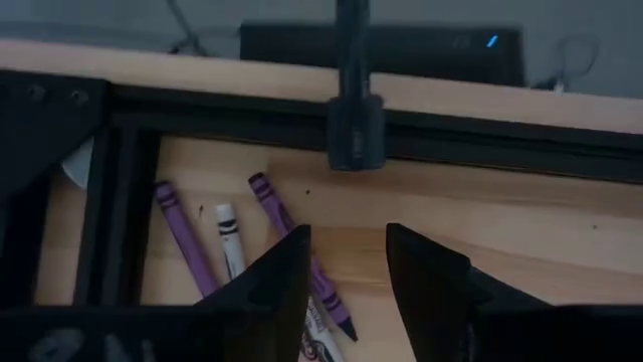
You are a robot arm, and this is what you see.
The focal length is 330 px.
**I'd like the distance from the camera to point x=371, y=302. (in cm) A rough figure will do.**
16 centimetres.

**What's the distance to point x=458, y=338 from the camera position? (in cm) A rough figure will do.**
6 centimetres.

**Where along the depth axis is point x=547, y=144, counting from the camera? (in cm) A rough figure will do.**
14 centimetres.

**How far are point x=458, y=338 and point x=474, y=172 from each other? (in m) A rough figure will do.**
0.11 metres.

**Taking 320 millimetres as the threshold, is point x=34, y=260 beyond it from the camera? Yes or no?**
No.

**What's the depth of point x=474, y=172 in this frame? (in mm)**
157 millimetres.

